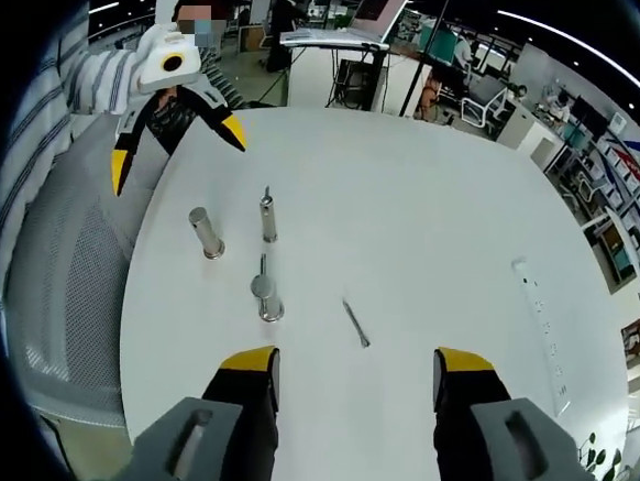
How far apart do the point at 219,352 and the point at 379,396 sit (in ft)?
0.519

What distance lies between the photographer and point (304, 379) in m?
0.186

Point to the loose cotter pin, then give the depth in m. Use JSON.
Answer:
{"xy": [355, 323], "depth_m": 0.221}

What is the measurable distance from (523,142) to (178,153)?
11.172 feet

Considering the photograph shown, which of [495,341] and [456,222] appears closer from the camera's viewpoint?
[495,341]

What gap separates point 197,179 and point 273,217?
18.1cm

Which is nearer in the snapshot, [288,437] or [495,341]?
[288,437]

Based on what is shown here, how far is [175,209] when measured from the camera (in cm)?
28.1

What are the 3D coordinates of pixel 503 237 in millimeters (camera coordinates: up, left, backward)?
(9, -320, -319)

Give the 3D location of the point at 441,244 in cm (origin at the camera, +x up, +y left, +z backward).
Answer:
(-0.5, -16.7, -29.1)

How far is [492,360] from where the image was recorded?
0.198m

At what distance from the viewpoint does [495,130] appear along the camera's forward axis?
2.310m

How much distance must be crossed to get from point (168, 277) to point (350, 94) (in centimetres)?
269.5

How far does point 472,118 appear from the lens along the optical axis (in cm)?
164.5

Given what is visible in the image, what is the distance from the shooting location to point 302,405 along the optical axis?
171 millimetres

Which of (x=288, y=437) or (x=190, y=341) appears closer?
(x=288, y=437)

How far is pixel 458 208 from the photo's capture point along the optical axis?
341mm

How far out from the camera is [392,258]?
27.0 centimetres
